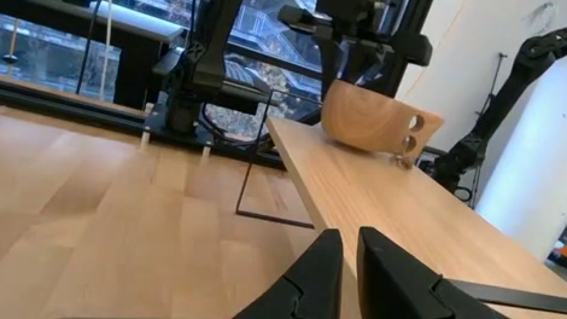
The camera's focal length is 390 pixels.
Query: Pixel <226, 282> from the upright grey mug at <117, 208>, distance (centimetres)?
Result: I'd need a view that shows the upright grey mug, and this one doesn't.
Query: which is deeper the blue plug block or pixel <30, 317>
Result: I can't tell, because I don't see any blue plug block.
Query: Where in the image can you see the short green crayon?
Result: This image doesn't seem to have a short green crayon in it.
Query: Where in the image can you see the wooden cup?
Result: <369, 117>
